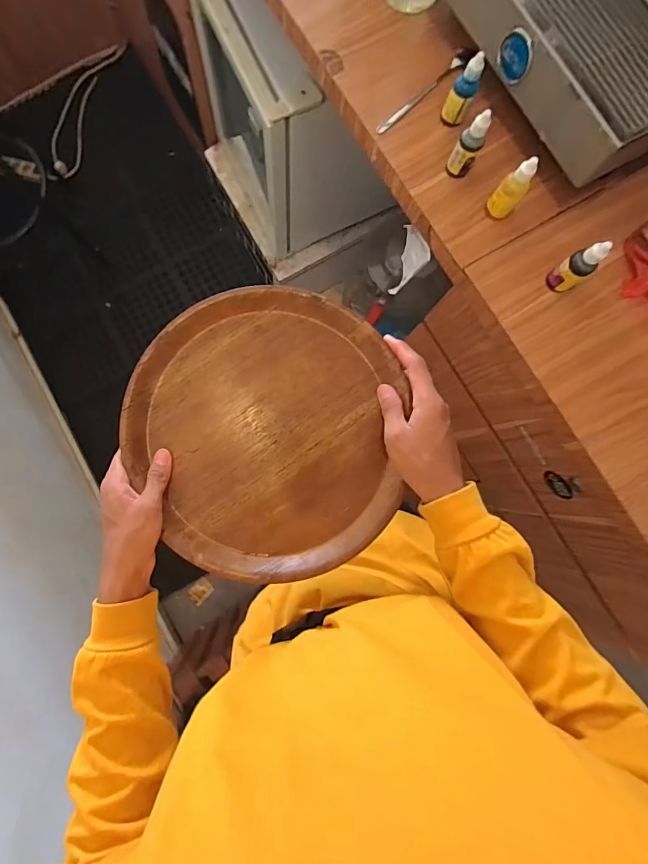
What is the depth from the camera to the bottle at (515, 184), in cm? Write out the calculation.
Edges: (538, 157), (490, 217)
Actual size parallel to the image plane ≈ 9.2 cm
Size in the image = sqrt((538 - 490)^2 + (217 - 157)^2) = 77 px
Focal length ≈ 410 px
Depth = focal length * actual size / size in the image = 410 * 9.2 / 77 = 49.0 cm
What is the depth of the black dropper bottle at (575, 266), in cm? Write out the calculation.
Edges: (547, 288), (613, 242)
Actual size parallel to the image plane ≈ 9.3 cm
Size in the image = sqrt((613 - 547)^2 + (288 - 242)^2) = 80 px
Depth = focal length * actual size / size in the image = 410 * 9.3 / 80 = 47.7 cm
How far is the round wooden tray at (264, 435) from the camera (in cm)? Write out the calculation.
Edges: (264, 285), (264, 584)
Actual size parallel to the image plane ≈ 30.9 cm
Size in the image = 584 - 285 = 299 px
Depth = focal length * actual size / size in the image = 410 * 30.9 / 299 = 42.4 cm
